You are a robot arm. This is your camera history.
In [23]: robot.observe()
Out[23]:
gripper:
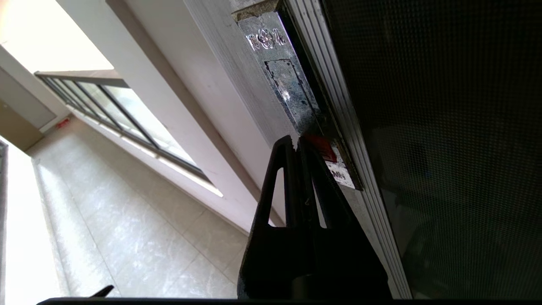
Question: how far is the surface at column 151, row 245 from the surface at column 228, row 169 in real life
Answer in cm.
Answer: 172

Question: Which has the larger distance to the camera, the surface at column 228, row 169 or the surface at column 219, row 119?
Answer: surface at column 228, row 169

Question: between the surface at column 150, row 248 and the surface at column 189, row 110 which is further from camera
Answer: surface at column 150, row 248

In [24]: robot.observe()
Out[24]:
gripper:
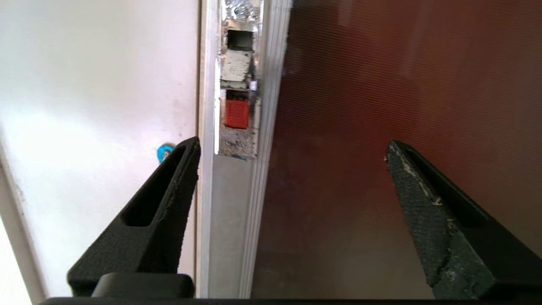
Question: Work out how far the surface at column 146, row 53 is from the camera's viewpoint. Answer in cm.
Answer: 47

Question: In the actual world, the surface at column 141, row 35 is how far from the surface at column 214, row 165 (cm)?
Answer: 34

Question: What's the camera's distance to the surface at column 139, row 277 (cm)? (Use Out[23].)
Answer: 211

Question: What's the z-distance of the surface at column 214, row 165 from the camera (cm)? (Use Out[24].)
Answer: 25

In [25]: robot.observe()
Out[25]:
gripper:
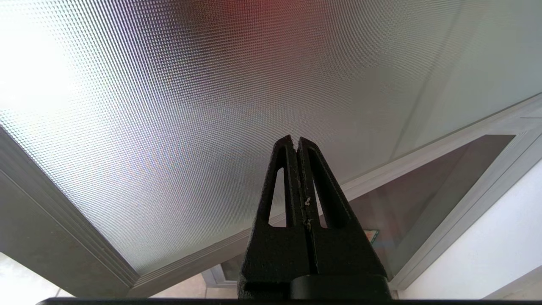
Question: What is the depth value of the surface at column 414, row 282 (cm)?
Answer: 88

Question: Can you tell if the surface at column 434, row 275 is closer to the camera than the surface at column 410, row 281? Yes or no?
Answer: Yes

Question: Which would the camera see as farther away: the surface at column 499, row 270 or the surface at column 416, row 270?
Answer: surface at column 416, row 270

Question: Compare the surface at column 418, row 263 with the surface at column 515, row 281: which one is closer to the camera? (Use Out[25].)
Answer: surface at column 515, row 281

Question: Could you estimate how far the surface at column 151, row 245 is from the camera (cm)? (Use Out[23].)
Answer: 231

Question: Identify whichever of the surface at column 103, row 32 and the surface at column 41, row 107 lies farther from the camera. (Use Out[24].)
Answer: surface at column 41, row 107

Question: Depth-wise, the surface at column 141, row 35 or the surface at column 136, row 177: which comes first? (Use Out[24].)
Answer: surface at column 141, row 35

